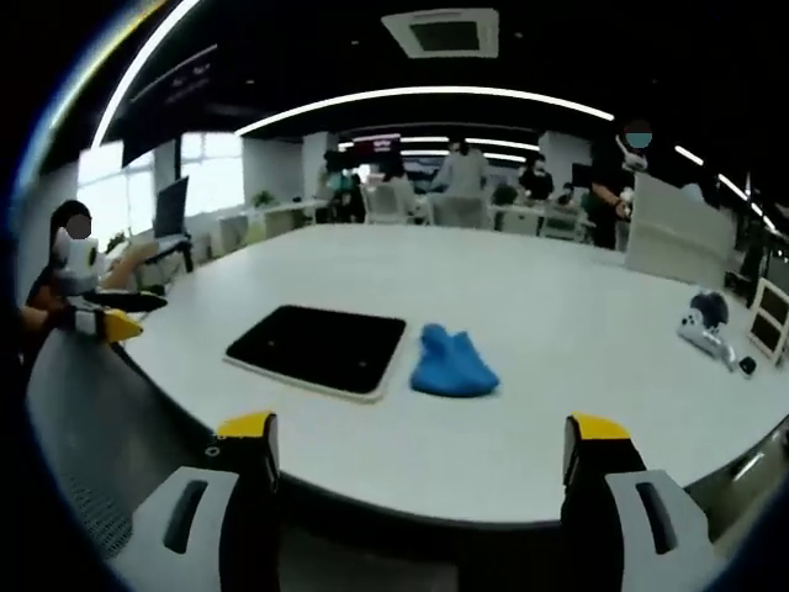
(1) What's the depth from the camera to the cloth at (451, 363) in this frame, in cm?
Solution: It's roughly 27.0 centimetres from the lens.
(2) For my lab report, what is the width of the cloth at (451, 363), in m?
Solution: That'd be about 0.084 metres.
